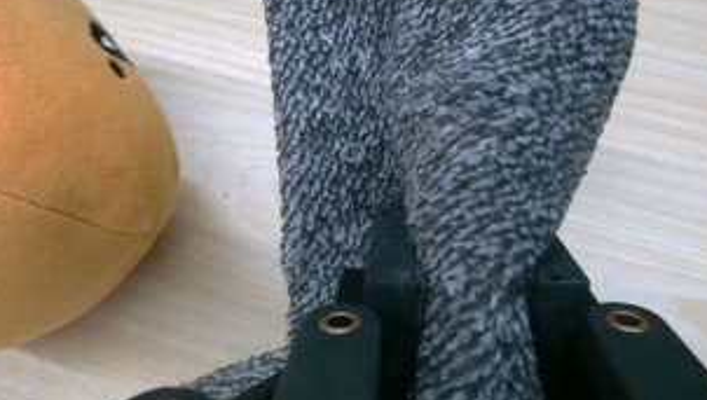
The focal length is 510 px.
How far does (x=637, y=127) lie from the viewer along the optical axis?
203mm

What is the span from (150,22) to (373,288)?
0.223 metres

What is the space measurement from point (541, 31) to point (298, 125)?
51 mm

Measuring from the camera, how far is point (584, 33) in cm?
8.3

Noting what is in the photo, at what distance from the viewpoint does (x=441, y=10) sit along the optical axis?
92 mm

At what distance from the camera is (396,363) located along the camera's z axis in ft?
0.253

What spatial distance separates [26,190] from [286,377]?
9.1 cm

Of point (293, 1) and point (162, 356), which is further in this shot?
point (162, 356)

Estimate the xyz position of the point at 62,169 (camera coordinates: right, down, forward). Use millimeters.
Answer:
(-68, -7, 127)

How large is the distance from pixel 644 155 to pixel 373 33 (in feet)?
0.486

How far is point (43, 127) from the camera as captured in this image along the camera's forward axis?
123 mm

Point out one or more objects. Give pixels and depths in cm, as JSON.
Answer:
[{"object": "grey cloth", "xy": [464, 139], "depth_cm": 8.1}, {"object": "plush", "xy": [17, 162], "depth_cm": 11.9}]

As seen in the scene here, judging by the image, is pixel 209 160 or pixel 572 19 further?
pixel 209 160

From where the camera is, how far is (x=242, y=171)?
0.209m

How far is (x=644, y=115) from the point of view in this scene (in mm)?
205

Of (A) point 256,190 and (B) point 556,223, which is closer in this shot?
(B) point 556,223

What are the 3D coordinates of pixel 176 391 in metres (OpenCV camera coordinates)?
(-0.022, 0.024, 0.065)

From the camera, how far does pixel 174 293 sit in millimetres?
188
